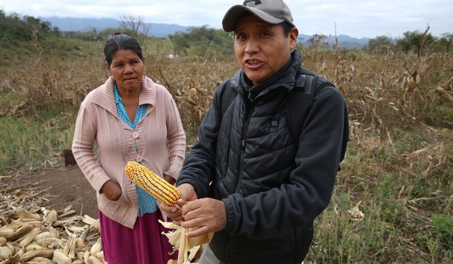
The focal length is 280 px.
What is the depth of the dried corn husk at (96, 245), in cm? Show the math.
Edges: (101, 241), (90, 253)
Physical size ≈ 16.9 cm
Size in the image = sqrt((101 - 90)^2 + (253 - 241)^2) = 16 px
Distance from the camera = focal length * physical size / size in the image = 280 * 16.9 / 16 = 295.8 cm
